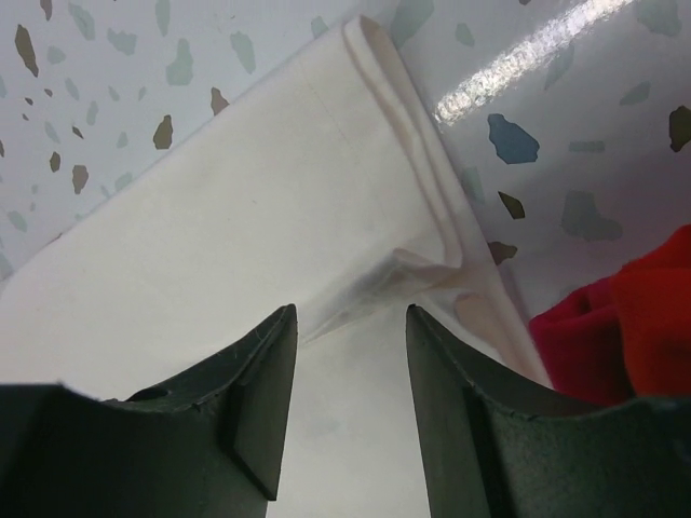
- To centre the fabric at column 651, row 288, which direction would be productive to pan, left or right?
- Right.
- If the hand sits mid-frame, which side of it, left or right, has less room to spare because of the fabric at column 651, row 288?
- Right.
